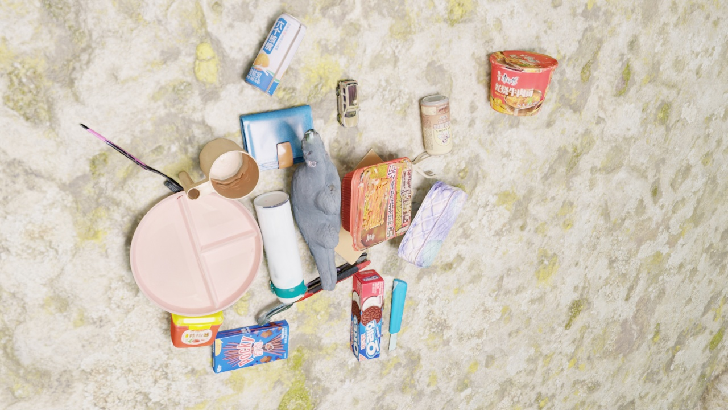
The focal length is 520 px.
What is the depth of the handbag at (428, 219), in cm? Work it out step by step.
Edges: (453, 186), (411, 263)
Physical span across the view ≈ 19.2 cm
Apparent span = √((453 − 411)² + (263 − 186)²) = 88 px
Distance from the camera = focal length × physical span / apparent span = 520 × 19.2 / 88 = 113.5 cm
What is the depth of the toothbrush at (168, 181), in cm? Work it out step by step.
Edges: (84, 124), (179, 192)
Physical span across the view ≈ 19.2 cm
Apparent span = √((179 − 84)² + (192 − 124)²) = 117 px
Distance from the camera = focal length × physical span / apparent span = 520 × 19.2 / 117 = 85.3 cm
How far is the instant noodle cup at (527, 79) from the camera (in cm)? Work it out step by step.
Edges: (489, 62), (557, 62)
Physical span across the view ≈ 14.4 cm
Apparent span = 557 − 489 = 68 px
Distance from the camera = focal length × physical span / apparent span = 520 × 14.4 / 68 = 110.1 cm
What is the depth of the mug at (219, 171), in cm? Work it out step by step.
Edges: (178, 173), (259, 173)
Physical span across the view ≈ 13.7 cm
Apparent span = 259 − 178 = 81 px
Distance from the camera = focal length × physical span / apparent span = 520 × 13.7 / 81 = 88.0 cm
